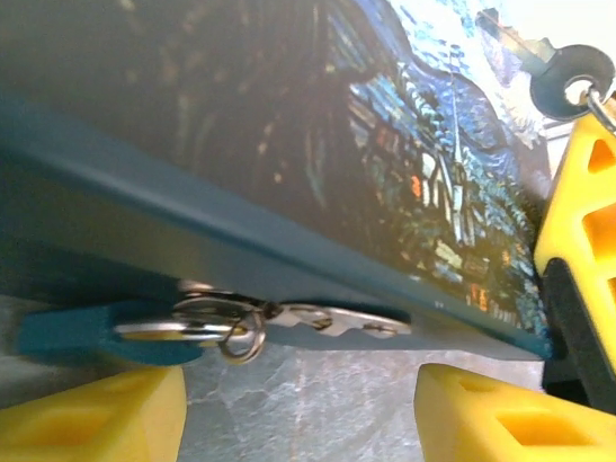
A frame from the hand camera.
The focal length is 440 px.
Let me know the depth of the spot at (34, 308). approx. 8.5 centimetres
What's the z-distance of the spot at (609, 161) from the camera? approx. 8.5 centimetres
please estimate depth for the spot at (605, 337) approx. 8.6 centimetres
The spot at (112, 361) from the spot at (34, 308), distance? approx. 1.9 centimetres
